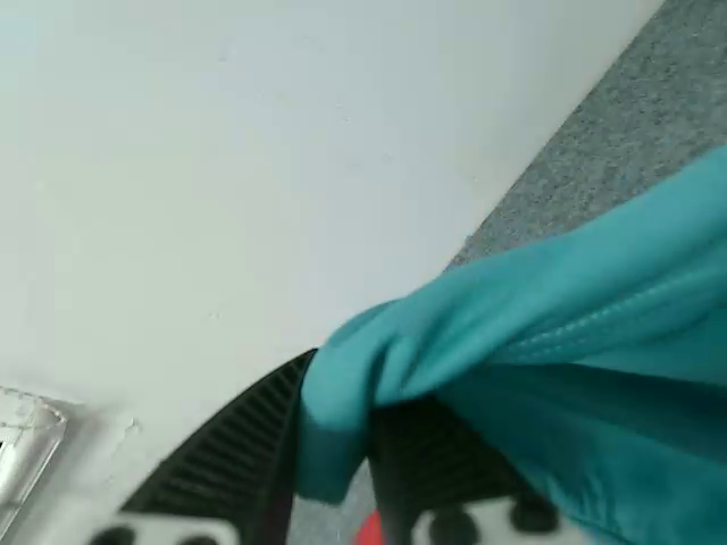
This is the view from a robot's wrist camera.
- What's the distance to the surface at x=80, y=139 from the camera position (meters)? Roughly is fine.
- around 0.39 meters
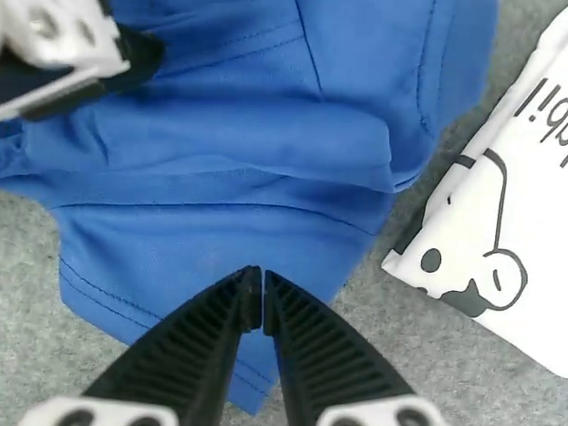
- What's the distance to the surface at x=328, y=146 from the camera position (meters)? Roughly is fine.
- around 0.14 meters
